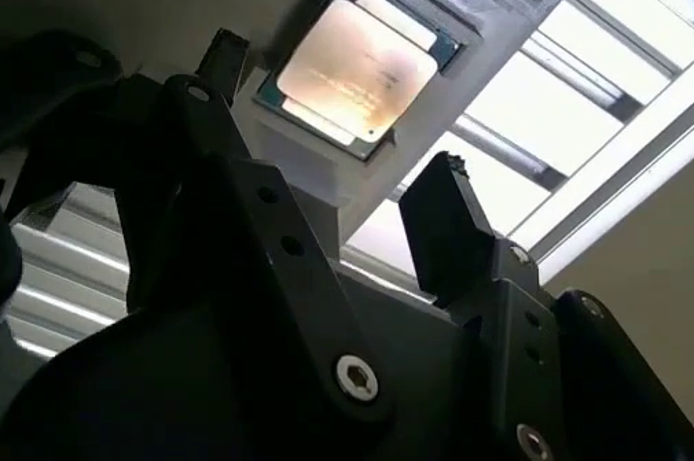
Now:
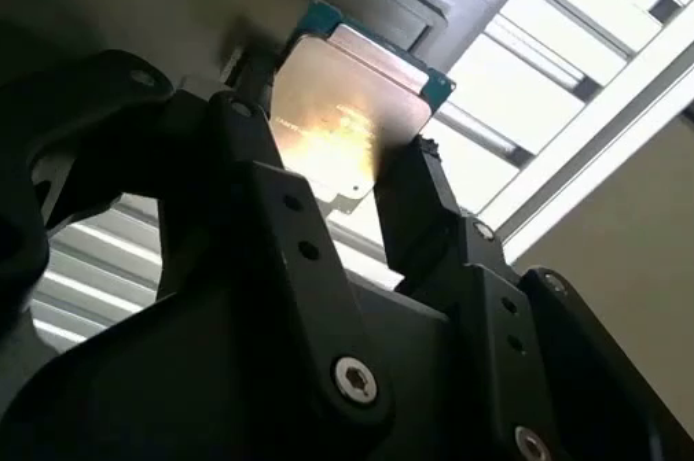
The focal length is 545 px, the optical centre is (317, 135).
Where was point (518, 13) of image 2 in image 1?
[555, 27]
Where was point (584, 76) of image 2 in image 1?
[623, 94]
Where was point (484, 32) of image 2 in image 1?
[520, 49]
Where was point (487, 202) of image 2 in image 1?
[517, 223]
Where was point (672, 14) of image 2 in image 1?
out of view
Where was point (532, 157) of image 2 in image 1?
[565, 179]
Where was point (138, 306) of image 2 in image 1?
hidden
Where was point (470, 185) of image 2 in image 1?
[499, 207]
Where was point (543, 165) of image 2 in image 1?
[576, 187]
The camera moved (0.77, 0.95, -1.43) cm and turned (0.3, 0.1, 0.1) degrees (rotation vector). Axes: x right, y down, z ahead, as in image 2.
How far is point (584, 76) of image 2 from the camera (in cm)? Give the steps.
Same point in image 1: (623, 94)
Lens distortion: small
Without the rotation = (623, 94) rotated by (-0.3, -0.1, -0.1) degrees = (622, 96)
Parallax in x = 622 − 584 = 38 px
Pixels from centre = 622 − 317 = 305 px
Depth = (focal length × move right − pixels from centre × move ahead) / parallax = (545 × 0.77 − 305 × (-1.43)) / 38 = (419.65 − (-436.15)) / 38 = 855.8 / 38 = 22.5 cm
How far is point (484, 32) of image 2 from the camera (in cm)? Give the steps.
Same point in image 1: (520, 49)
Lens distortion: small
Without the rotation = (520, 49) rotated by (-0.3, -0.1, -0.1) degrees = (519, 52)
Parallax in x = 519 − 484 = 35 px
Pixels from centre = 519 − 317 = 202 px
Depth = (focal length × move right − pixels from centre × move ahead) / parallax = (545 × 0.77 − 202 × (-1.43)) / 35 = (419.65 − (-288.86)) / 35 = 708.51 / 35 = 20.2 cm
